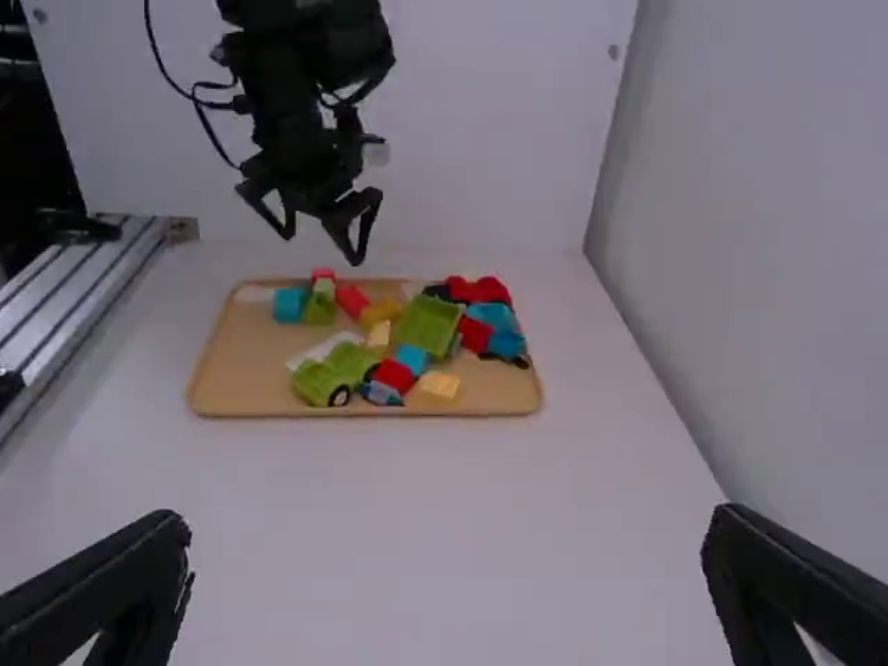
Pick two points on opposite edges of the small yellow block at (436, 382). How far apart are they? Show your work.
True span ≈ 4.0 cm
Opposite edges: (422, 377), (456, 389)
Span in pixels = sqrt((456 - 422)^2 + (389 - 377)^2) = 36 px
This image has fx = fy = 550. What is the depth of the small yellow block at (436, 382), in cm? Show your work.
Distance = focal length * true span / span in pixels = 550 * 4.0 / 36 = 61.1 cm
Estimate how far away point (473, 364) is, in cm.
64.5
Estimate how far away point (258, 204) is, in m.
0.535
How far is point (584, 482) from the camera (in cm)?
52.0
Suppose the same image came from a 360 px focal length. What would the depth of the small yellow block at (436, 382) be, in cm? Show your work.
Distance = focal length * true span / span in pixels = 360 * 4.0 / 36 = 40.0 cm
